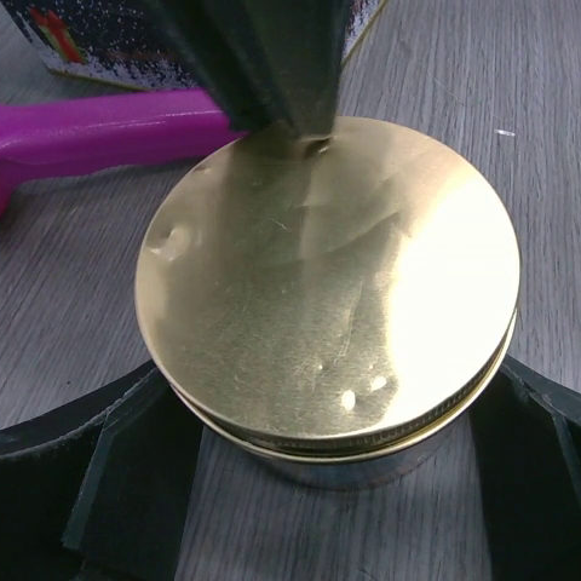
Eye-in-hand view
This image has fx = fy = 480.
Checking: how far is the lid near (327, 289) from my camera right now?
3.6 inches

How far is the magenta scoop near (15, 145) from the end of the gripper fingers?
5.6 inches

